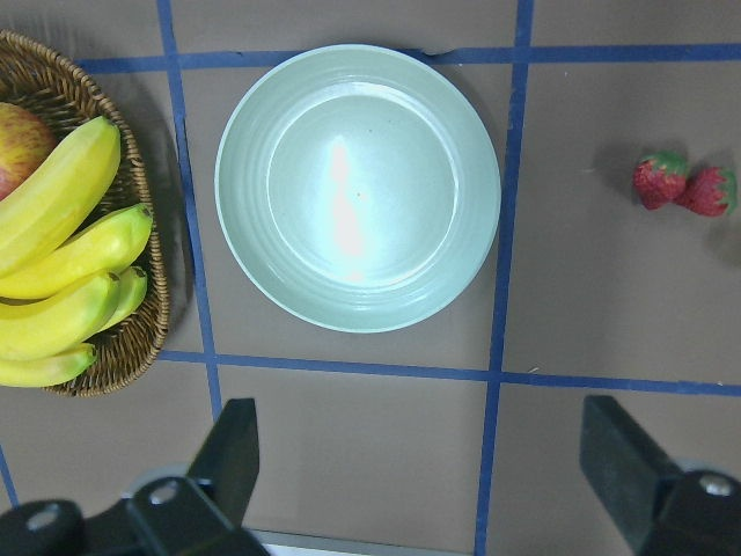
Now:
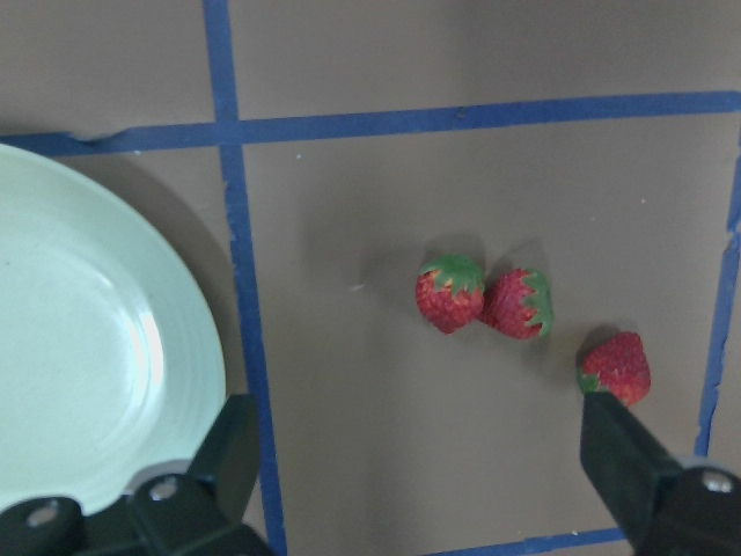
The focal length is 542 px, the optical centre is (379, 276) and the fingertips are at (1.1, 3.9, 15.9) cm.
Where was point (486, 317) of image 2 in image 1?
[683, 199]
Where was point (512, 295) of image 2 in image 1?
[708, 182]
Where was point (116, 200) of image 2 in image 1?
[455, 91]
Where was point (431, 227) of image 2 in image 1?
[651, 132]
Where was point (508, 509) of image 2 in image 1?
[671, 354]
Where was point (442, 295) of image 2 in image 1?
[657, 176]
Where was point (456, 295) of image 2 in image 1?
[668, 177]
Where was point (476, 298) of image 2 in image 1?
[681, 180]
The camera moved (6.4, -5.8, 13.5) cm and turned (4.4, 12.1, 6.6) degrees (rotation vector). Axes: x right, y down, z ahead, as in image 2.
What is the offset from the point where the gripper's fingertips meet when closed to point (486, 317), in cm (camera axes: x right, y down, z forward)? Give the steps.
Match in image 1: (683, 199)
Lens distortion: small
Without the rotation = (683, 199) rotated by (-4.4, -12.1, -6.6) degrees = (538, 221)
Parallax in y = 221 − 317 = -96 px
Pixels from centre = 221 − 276 = -55 px
Depth = (focal length × move down − pixels from centre × move ahead) ÷ parallax = (542 × (-5.8) − (-55) × 13.5) ÷ (-96) = (-3143.6 − (-742.5)) ÷ (-96) = -2401.1 ÷ (-96) = 25.0 cm
Right of the camera = (x − centre x) × depth ÷ focal length = (486 − 379) × 25.0 ÷ 542 = 4.9 cm
Down from the camera = (y − centre y) × depth ÷ focal length = (317 − 276) × 25.0 ÷ 542 = 1.9 cm
Offset = (right, down, depth) − fingertips = (4.9, 1.9, 25.0) − (1.1, 3.9, 15.9) = (3.8, -2.0, 9.1) cm
Between the fingers? no
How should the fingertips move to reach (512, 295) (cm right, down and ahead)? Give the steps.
Match in image 1: (708, 182)
Lens distortion: small
Without the rotation = (708, 182) rotated by (-4.4, -12.1, -6.6) degrees = (556, 204)
Parallax in y = 204 − 295 = -91 px
Pixels from centre = 204 − 276 = -72 px
Depth = (focal length × move down − pixels from centre × move ahead) ÷ parallax = (542 × (-5.8) − (-72) × 13.5) ÷ (-91) = (-3143.6 − (-972)) ÷ (-91) = -2171.6 ÷ (-91) = 23.9 cm
Right of the camera = (x − centre x) × depth ÷ focal length = (512 − 379) × 23.9 ÷ 542 = 5.9 cm
Down from the camera = (y − centre y) × depth ÷ focal length = (295 − 276) × 23.9 ÷ 542 = 0.8 cm
Offset = (right, down, depth) − fingertips = (5.9, 0.8, 23.9) − (1.1, 3.9, 15.9) = (4.8, -3.1, 8.0) cm
Between the fingers? no
